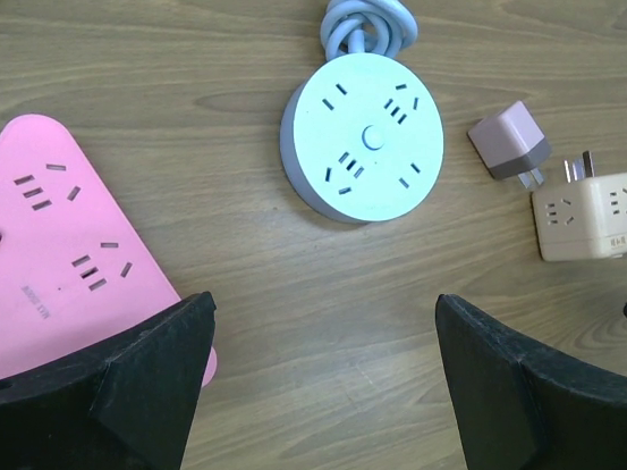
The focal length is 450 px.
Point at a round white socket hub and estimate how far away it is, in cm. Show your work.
Location: (363, 142)
Opposite edges: (361, 53), (361, 221)
Span in pixels = 221 − 53 = 168 px
True span ≈ 9.8 cm
Distance = focal length × true span ÷ span in pixels = 450 × 9.8 ÷ 168 = 26.2 cm
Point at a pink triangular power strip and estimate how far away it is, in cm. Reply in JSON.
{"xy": [68, 276], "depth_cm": 19.1}
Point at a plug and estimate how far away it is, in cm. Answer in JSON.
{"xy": [590, 216], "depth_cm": 30.5}
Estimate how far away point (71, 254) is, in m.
0.194
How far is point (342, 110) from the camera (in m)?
0.255
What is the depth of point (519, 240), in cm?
34.6
